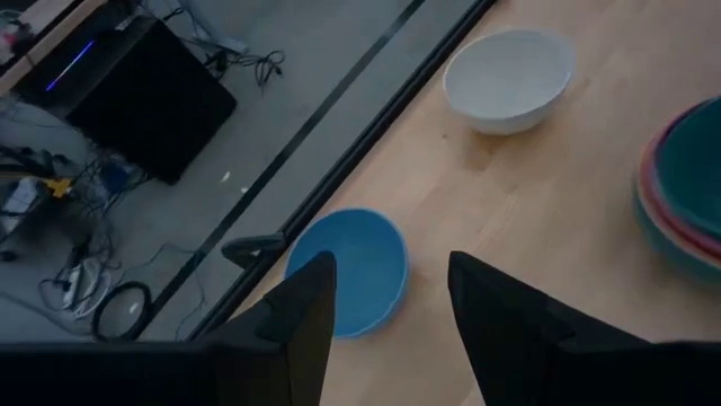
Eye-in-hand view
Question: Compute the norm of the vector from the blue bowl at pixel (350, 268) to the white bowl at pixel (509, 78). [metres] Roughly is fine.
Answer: approximately 0.34m

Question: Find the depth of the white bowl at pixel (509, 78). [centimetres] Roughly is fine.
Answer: approximately 50cm

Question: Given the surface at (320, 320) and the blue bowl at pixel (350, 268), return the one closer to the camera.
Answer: the surface at (320, 320)

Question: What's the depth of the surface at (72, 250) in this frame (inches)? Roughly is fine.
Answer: approximately 78in

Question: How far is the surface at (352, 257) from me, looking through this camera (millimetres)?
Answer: approximately 461mm

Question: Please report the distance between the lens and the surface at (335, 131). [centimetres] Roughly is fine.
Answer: approximately 170cm

